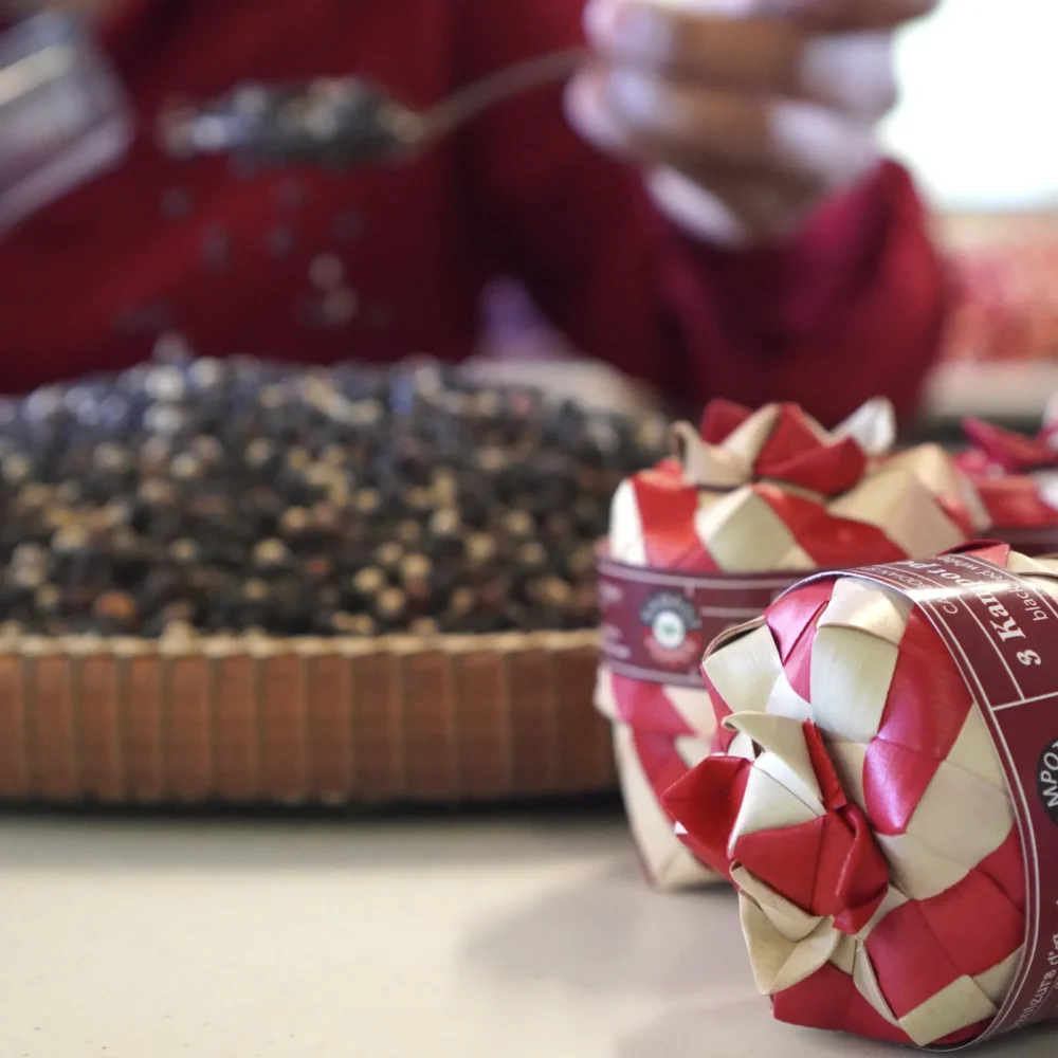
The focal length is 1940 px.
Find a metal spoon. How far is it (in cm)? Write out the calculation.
Pixel: (343, 116)
Edges: (162, 142), (575, 69)
Span in pixels = √((575 − 162)² + (142 − 69)²) = 419 px
Real span ≈ 14.2 cm
Distance from the camera = focal length × real span / span in pixels = 1940 × 14.2 / 419 = 65.7 cm
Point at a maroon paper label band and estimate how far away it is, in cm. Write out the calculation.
Pixel: (675, 617)
Edges: (603, 634), (802, 579)
Span in pixels = √((802 − 603)² + (634 − 579)²) = 206 px
Real span ≈ 3.9 cm
Distance from the camera = focal length × real span / span in pixels = 1940 × 3.9 / 206 = 36.7 cm
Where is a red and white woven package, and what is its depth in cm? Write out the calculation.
Pixel: (740, 565)
Edges: (617, 760), (879, 400)
Span in pixels = √((879 − 617)² + (760 − 400)²) = 445 px
Real span ≈ 8.4 cm
Distance from the camera = focal length × real span / span in pixels = 1940 × 8.4 / 445 = 36.6 cm
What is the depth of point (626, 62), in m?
0.577
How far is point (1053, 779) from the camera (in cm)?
29.7
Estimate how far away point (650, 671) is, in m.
0.367
